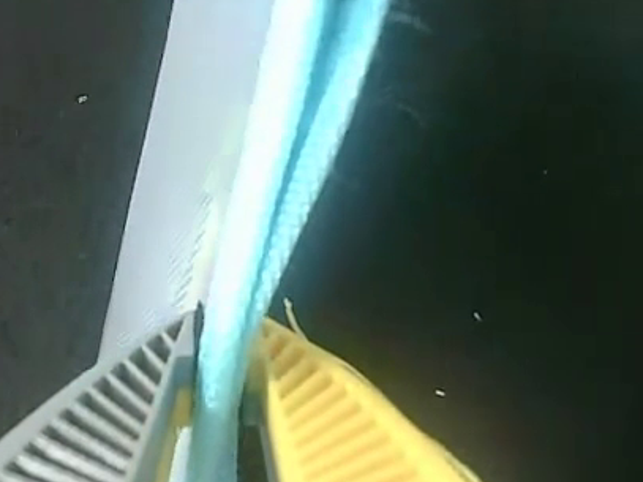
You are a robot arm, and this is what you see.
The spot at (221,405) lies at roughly 12 cm from the camera.
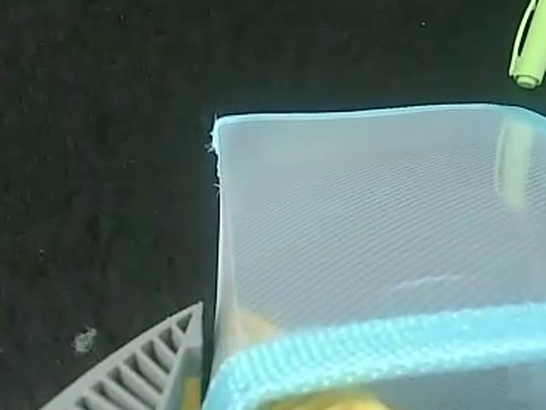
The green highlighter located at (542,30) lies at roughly 35 cm from the camera.
